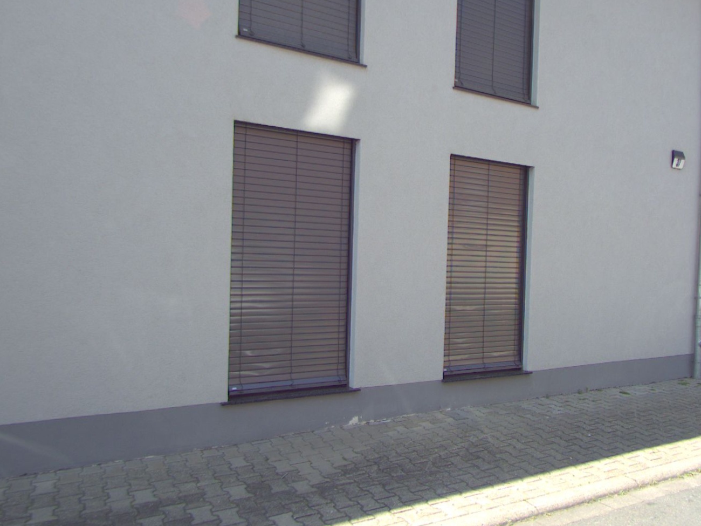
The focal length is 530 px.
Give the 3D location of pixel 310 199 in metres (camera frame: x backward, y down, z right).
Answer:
(-4.77, -0.55, -0.36)

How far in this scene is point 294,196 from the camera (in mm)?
4700

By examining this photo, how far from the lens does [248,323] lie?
14.8 ft

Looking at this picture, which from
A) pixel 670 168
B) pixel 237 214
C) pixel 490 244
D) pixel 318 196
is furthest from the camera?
pixel 670 168

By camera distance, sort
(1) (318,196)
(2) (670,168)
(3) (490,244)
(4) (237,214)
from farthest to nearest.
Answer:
(2) (670,168) > (3) (490,244) > (1) (318,196) > (4) (237,214)

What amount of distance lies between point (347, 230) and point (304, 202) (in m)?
0.46

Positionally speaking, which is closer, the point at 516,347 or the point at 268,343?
the point at 268,343

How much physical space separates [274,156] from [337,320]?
153 centimetres

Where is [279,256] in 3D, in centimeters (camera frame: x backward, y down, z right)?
(-465, -5, -63)

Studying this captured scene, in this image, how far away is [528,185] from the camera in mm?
5955

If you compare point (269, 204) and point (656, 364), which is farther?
point (656, 364)

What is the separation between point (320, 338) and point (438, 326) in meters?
1.28

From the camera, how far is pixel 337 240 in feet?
16.2

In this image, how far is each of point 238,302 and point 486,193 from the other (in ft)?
9.51

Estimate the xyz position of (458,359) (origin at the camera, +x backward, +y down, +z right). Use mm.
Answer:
(-5570, 973, 1130)

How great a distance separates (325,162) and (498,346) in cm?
280

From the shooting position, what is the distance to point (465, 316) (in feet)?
18.6

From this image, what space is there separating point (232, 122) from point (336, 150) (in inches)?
38.0

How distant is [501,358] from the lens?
592cm

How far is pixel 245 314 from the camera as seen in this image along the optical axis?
448 cm

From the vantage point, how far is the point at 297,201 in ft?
15.5

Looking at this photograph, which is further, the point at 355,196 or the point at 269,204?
the point at 355,196

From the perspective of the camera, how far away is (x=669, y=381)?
23.1ft
